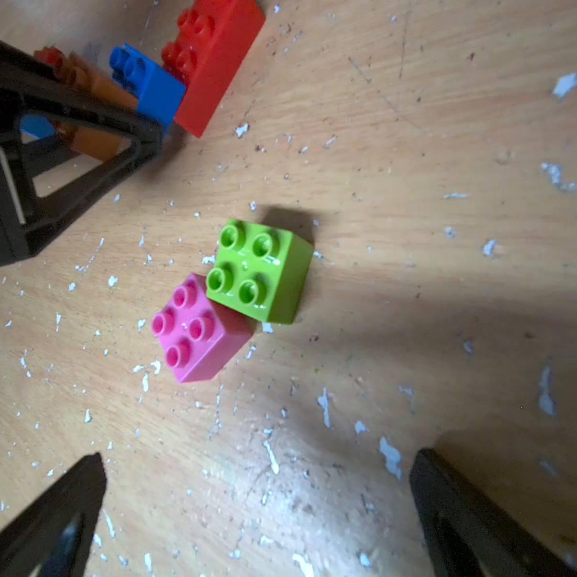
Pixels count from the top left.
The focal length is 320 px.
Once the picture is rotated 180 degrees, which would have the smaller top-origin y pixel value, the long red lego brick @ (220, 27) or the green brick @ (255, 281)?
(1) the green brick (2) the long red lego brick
(1)
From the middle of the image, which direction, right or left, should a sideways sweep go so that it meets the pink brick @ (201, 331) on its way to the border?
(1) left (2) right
(1)
